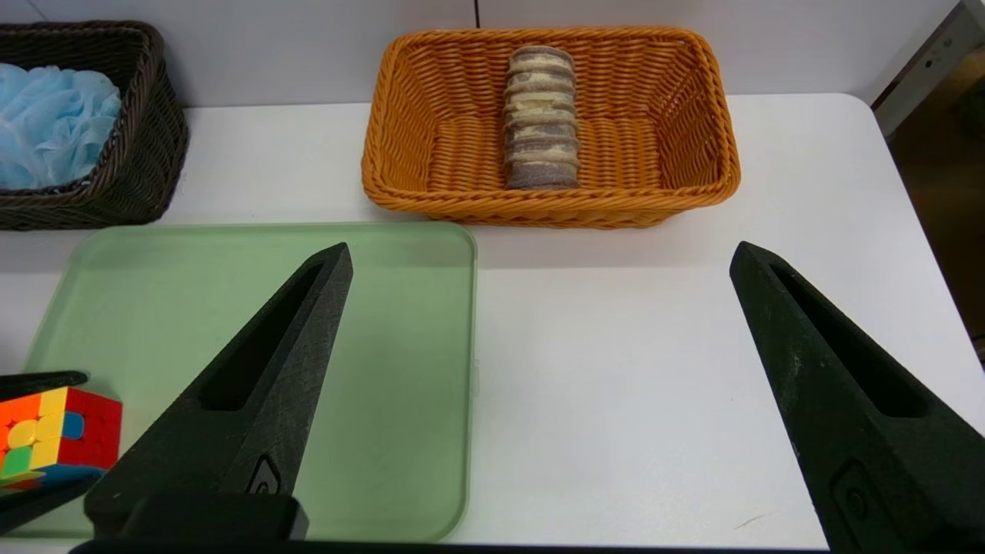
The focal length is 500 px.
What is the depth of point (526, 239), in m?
0.47
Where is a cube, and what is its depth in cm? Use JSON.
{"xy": [59, 424], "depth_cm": 34.5}
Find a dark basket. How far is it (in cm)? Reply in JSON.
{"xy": [121, 195], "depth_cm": 43.0}
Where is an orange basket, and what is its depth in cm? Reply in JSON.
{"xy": [658, 156], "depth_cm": 48.2}
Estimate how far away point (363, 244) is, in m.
0.47
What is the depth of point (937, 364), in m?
0.39
